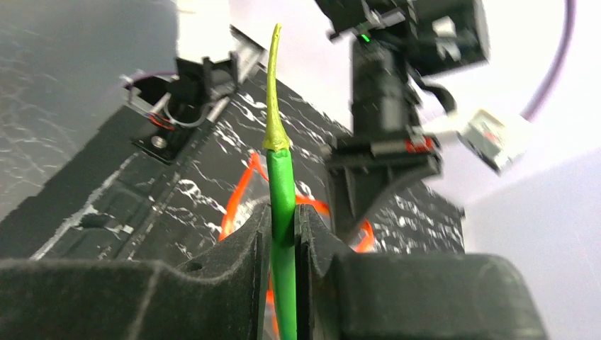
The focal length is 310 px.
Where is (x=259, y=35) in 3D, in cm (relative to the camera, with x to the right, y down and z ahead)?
(-9.9, -32.6, 72.6)

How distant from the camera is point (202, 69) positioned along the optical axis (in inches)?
16.06

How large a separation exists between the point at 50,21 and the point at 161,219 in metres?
0.372

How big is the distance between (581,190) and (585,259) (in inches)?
6.65

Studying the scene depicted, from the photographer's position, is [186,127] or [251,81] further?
[251,81]

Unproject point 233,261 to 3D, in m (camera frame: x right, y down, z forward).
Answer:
(-0.017, 0.022, 0.077)

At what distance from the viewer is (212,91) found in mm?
430

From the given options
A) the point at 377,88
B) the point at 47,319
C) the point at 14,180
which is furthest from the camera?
the point at 14,180

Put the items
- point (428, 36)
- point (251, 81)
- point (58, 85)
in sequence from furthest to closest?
point (251, 81)
point (58, 85)
point (428, 36)

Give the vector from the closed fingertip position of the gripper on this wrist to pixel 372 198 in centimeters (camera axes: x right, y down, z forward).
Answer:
(7.3, 0.6, 12.9)

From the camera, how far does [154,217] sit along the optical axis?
425mm

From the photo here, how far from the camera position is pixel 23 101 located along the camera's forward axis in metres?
0.405

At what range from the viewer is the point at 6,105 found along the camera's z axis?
1.290ft

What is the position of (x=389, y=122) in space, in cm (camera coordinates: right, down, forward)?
(7.8, -4.5, 26.9)

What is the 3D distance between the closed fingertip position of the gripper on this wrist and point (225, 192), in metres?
0.374

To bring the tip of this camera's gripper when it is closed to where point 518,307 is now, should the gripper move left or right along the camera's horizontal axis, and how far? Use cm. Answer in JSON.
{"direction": "right", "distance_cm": 3.0}

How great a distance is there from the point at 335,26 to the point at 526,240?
73.2 centimetres

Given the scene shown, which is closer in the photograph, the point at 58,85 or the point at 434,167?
the point at 434,167

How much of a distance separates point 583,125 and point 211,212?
2.658ft

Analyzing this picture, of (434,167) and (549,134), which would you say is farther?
(549,134)

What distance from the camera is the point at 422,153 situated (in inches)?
9.72

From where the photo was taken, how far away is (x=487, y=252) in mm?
782

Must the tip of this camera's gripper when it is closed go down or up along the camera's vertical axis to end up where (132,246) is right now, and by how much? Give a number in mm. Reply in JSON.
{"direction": "down", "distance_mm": 77}

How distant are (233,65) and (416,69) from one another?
0.901ft

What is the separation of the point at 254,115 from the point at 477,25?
462 mm

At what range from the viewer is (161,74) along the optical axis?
0.550 meters

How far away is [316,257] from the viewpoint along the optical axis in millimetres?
79
